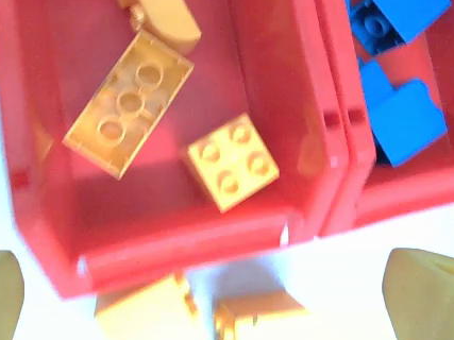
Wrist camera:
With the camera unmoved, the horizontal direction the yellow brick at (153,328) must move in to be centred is right.
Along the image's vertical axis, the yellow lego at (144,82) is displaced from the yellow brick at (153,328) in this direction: up.
